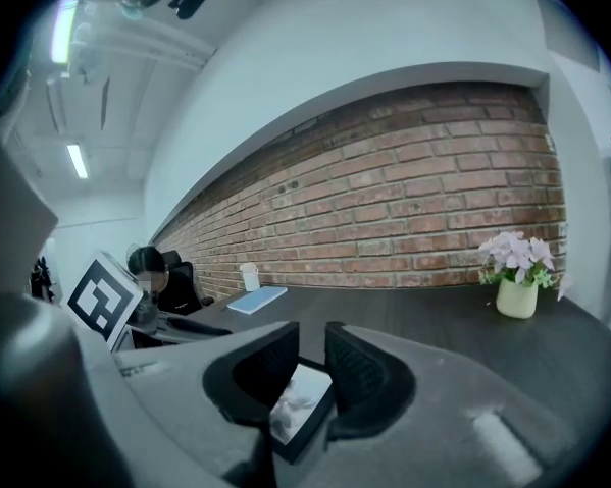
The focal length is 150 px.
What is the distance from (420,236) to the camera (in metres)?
0.413

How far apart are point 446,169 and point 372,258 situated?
0.378 meters

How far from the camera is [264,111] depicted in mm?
493

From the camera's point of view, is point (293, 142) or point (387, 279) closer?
point (387, 279)

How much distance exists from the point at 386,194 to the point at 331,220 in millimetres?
216

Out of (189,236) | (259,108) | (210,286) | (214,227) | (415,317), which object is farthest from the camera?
(189,236)

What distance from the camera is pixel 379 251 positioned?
48.8cm

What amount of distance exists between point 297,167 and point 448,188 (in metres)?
0.559

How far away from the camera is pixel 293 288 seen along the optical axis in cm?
66.9

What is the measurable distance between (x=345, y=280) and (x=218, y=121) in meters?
1.050

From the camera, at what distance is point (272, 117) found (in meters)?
0.477

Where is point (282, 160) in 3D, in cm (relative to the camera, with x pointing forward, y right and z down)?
(64.8, -10.9, -38.1)

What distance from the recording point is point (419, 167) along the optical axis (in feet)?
1.259

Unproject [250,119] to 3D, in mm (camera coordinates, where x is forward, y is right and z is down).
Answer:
(538, -240, -533)

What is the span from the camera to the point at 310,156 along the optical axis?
1.885 ft

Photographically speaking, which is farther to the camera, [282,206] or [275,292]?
[282,206]

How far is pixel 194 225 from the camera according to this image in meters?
1.223

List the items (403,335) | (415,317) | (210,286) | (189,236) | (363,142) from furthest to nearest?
(189,236)
(210,286)
(363,142)
(415,317)
(403,335)

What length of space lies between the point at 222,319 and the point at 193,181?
0.926 m

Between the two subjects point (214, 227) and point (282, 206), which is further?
point (214, 227)

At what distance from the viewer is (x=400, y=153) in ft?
1.336

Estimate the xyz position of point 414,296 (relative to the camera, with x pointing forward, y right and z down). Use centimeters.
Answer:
(38.4, 32.3, 15.8)

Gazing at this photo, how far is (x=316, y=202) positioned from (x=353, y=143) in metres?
0.260
